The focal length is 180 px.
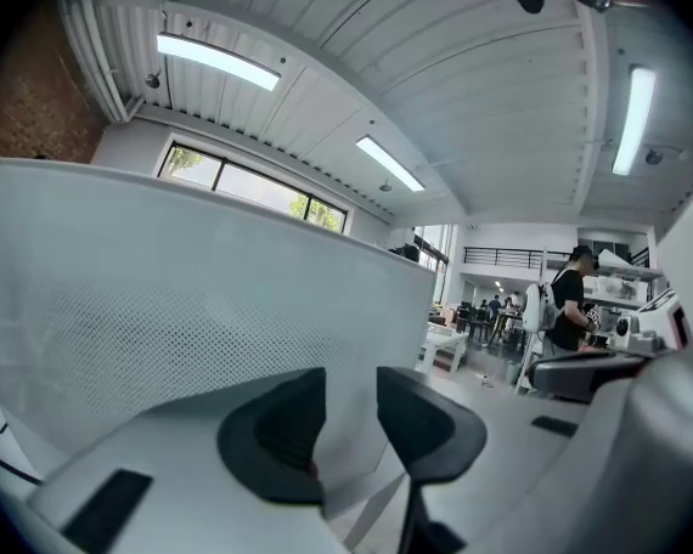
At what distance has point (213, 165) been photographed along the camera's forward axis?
2281 millimetres

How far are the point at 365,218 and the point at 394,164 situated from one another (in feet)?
6.626

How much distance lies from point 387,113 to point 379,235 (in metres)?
2.951

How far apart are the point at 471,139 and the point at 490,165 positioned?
0.579m

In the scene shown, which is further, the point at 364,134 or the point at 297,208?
the point at 297,208

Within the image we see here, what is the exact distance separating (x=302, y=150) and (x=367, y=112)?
128.1 centimetres

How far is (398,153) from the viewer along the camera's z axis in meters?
2.215

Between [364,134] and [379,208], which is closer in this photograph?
[364,134]

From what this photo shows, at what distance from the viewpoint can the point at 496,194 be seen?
2.382 meters

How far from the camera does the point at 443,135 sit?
1675mm

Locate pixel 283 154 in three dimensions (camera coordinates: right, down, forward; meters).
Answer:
(-1.039, -2.025, 2.638)

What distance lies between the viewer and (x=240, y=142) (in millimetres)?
2193

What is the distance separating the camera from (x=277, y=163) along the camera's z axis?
2644 millimetres

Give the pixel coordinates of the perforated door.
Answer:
(204,287)

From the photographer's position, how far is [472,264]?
13.982ft

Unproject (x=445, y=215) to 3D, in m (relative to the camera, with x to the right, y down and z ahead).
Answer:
(1.991, -1.252, 3.327)

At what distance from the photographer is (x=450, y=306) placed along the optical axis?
440.2cm

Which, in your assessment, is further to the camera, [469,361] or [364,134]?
[469,361]
